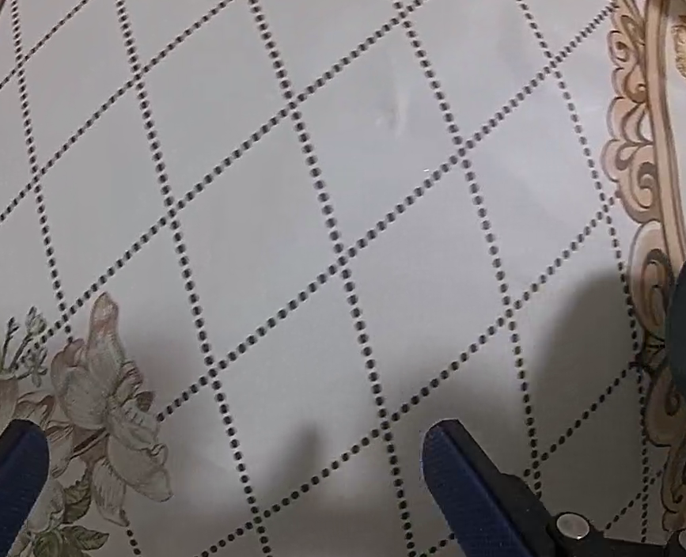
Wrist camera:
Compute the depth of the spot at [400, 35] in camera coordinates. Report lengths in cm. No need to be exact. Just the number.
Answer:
18
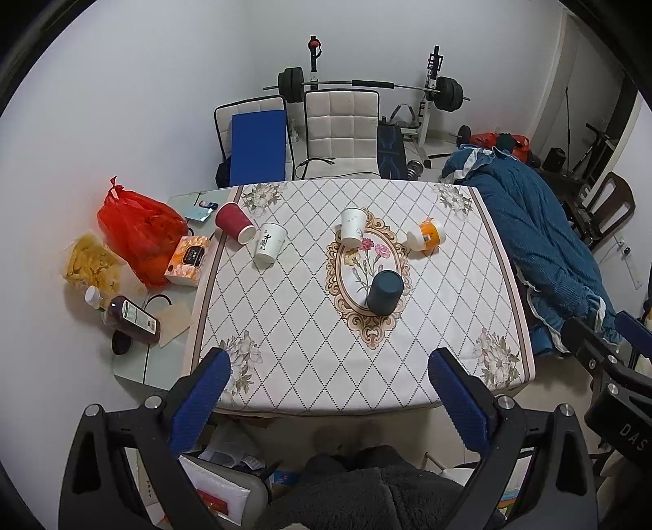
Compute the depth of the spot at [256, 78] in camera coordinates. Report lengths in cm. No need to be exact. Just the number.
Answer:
153
